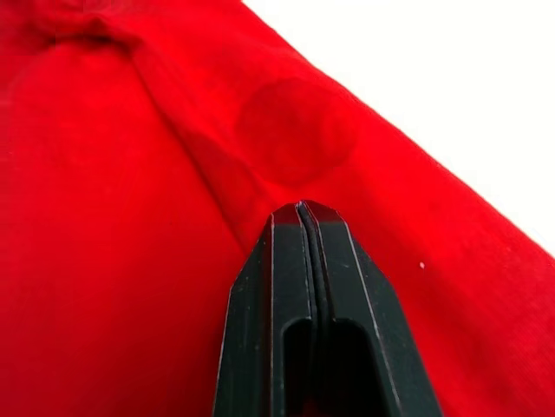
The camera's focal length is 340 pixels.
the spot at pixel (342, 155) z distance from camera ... 0.104 meters
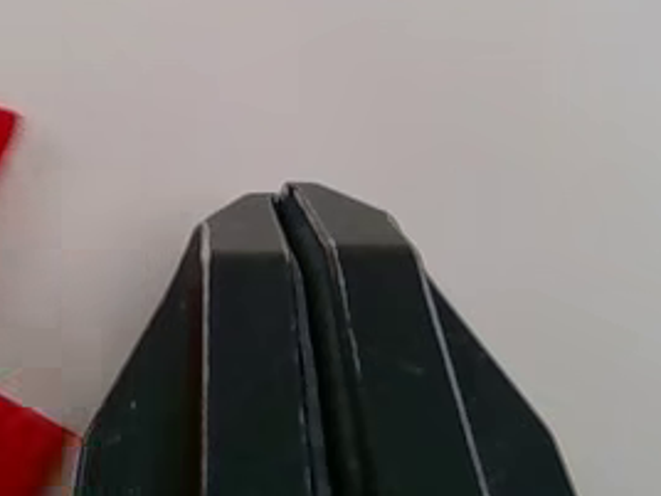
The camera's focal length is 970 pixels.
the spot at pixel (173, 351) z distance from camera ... 0.069 meters
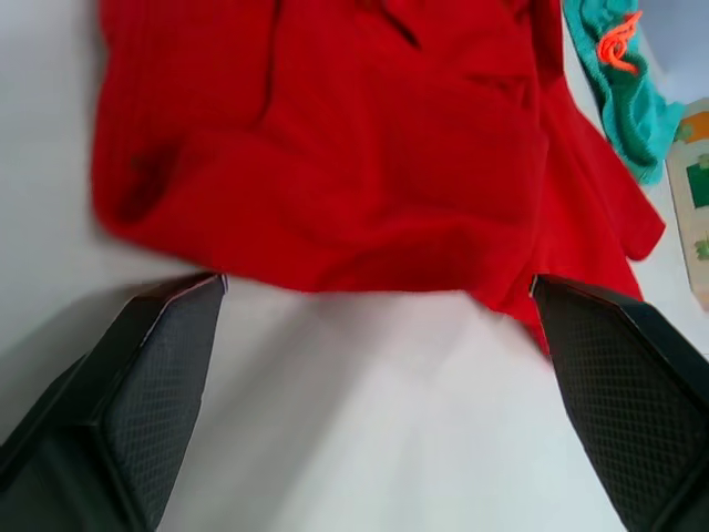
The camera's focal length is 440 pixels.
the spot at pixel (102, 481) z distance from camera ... 0.056 meters
